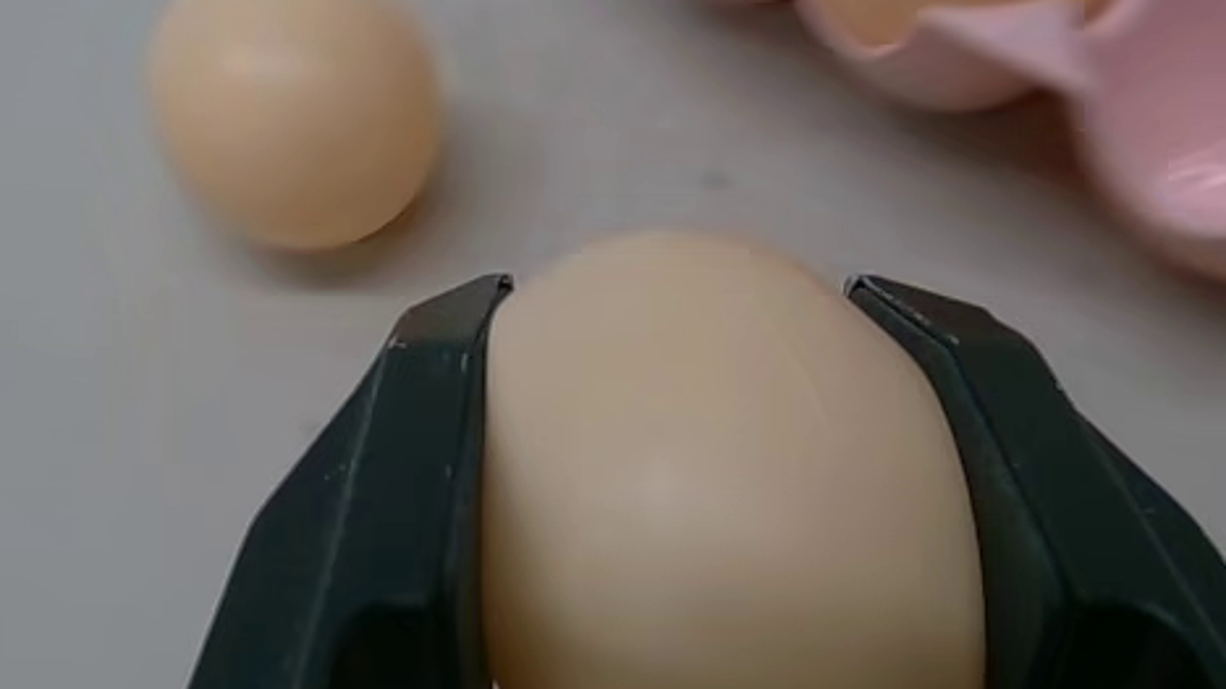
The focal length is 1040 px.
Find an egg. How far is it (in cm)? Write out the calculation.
Position in the image: (294, 72)
Opposite edges: (159, 128), (436, 73)
Size in the image = √((436 - 159)² + (128 - 73)²) = 282 px
Real size ≈ 3.6 cm
Distance from the camera = focal length · real size / size in the image = 1040 · 3.6 / 282 = 13.3 cm
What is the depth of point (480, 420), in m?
0.074
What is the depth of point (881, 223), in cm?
13.3
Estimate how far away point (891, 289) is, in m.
0.097
